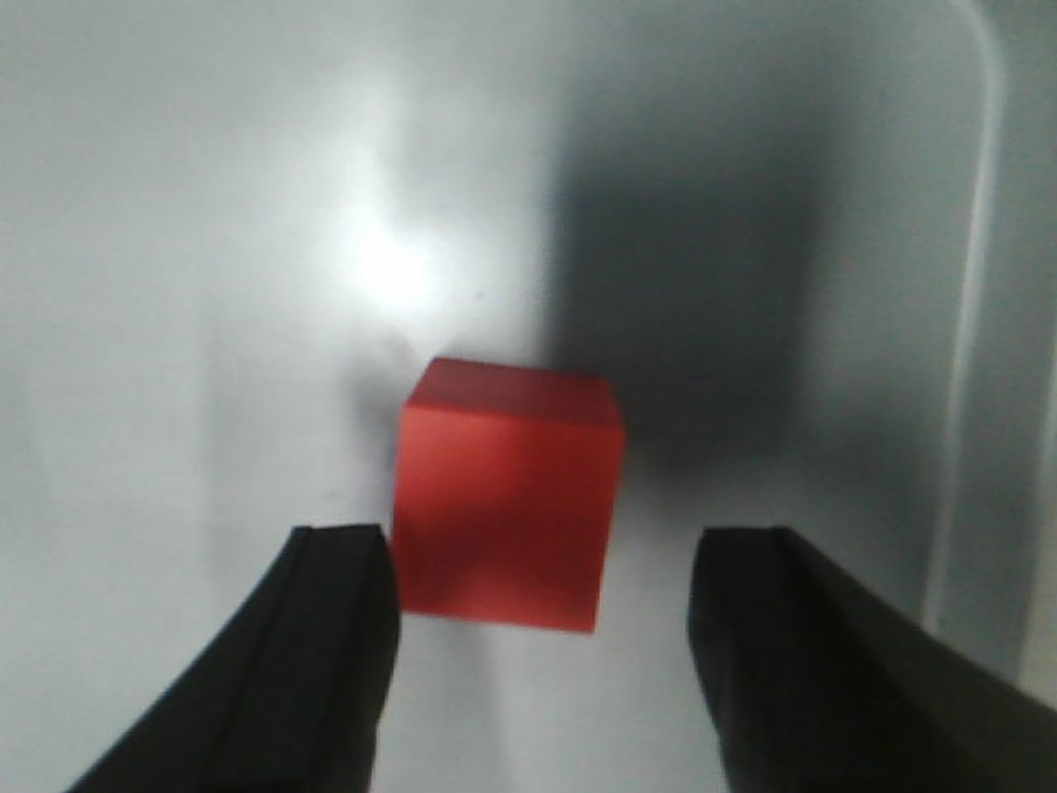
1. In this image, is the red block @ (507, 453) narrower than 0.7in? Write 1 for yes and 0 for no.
0
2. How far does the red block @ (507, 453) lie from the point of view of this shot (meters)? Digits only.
0.129
